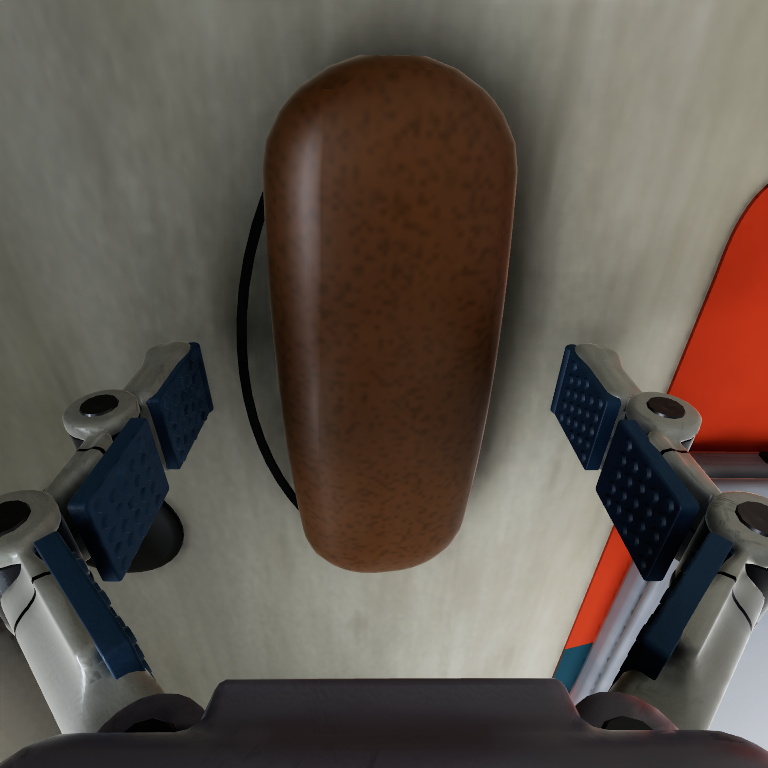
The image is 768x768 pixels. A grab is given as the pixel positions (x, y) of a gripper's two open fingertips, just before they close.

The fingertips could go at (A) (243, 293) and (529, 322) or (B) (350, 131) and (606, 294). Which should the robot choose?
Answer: A

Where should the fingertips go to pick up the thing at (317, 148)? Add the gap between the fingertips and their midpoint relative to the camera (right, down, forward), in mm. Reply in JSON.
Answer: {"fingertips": [[254, 349], [517, 350]], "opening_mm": 81, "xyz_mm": [1, -10, 152]}

